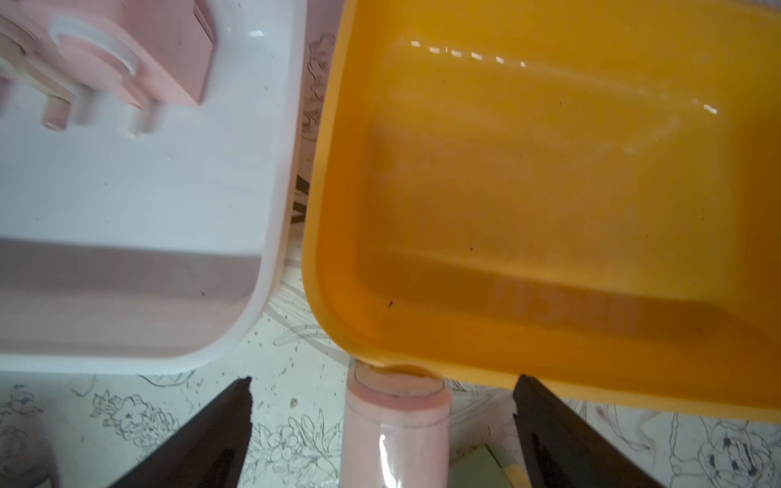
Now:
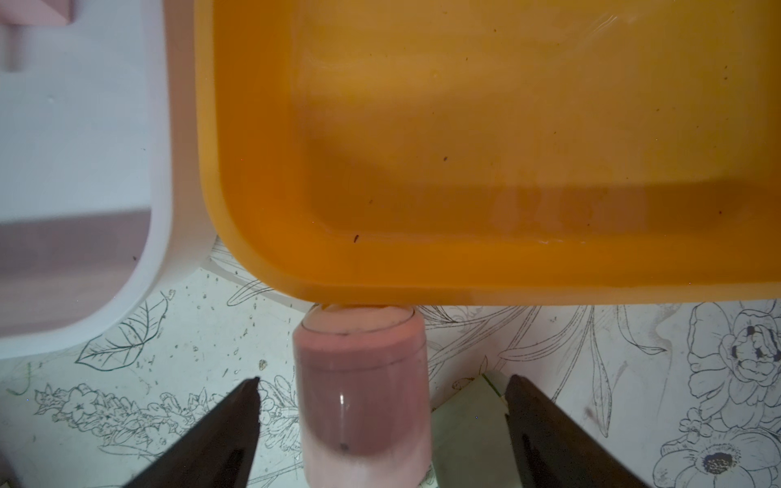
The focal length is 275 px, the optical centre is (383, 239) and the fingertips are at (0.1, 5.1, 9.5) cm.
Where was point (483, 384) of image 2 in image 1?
[485, 453]
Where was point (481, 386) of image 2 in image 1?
[484, 456]
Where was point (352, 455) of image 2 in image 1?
out of view
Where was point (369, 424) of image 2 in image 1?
[405, 476]
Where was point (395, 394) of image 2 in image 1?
[428, 453]
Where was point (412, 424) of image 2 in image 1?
[436, 480]
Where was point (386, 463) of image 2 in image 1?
out of view
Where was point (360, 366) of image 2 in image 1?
[406, 425]
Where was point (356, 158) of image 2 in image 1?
[399, 236]
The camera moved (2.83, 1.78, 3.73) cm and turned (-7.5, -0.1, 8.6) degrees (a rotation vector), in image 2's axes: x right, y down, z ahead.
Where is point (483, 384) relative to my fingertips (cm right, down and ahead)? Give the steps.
In image 1: (485, 453)
Lens distortion: small, but non-square pixels can throw off triangulation
Depth by eye ~ 17.3 cm
Right of the camera ~ 6.3 cm
Down from the camera ~ 8.5 cm
From the fingertips = (right, down, depth) - fingertips = (6.3, 8.5, 17.3) - (0.1, 5.1, 9.5) = (6.2, 3.4, 7.8) cm
Between the fingers? no
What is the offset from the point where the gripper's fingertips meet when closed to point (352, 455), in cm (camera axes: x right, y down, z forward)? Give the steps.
In image 1: out of view, so can't triangulate
Depth by eye ~ 9.6 cm
Right of the camera ~ -1.1 cm
Down from the camera ~ 7.1 cm
From the fingertips = (right, down, depth) - fingertips = (-1.1, 7.1, 9.6) - (0.1, 5.1, 9.5) = (-1.2, 2.0, 0.1) cm
Between the fingers? no
